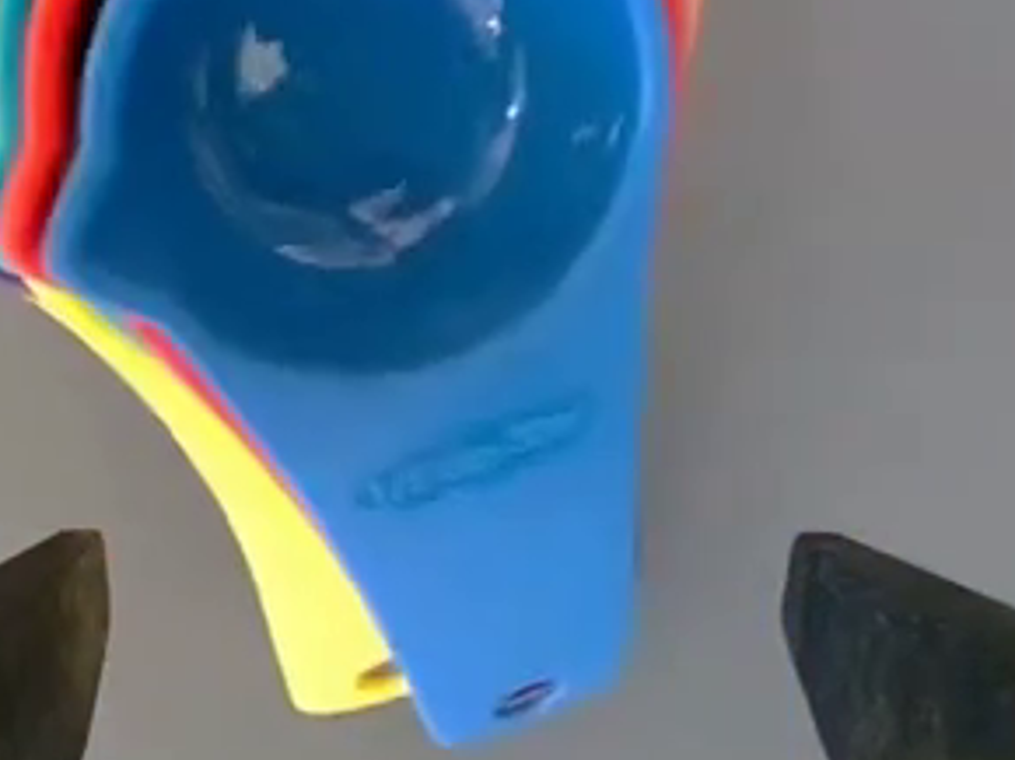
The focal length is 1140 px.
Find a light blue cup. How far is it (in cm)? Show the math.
Pixel: (358, 197)
Edges: (55, 215), (648, 257)
Apparent size = √((648 - 55)² + (257 - 215)²) = 594 px
Physical size ≈ 5.7 cm
Distance = focal length × physical size / apparent size = 1140 × 5.7 / 594 = 10.9 cm
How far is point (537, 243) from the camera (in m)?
0.11
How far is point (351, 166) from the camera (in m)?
0.11
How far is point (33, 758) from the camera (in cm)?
8.8
